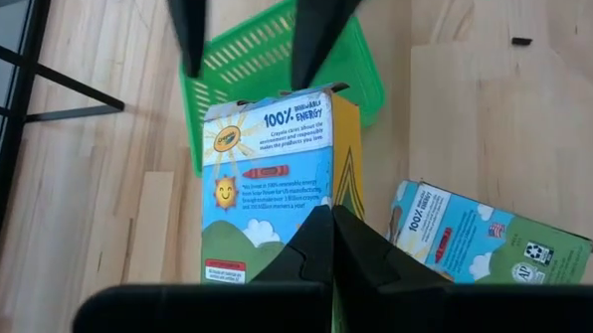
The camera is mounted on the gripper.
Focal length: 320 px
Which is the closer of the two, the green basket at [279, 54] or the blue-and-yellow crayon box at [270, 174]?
blue-and-yellow crayon box

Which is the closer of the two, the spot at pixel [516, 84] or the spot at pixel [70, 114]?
spot at pixel [516, 84]

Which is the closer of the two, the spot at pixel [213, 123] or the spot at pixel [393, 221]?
spot at pixel [213, 123]

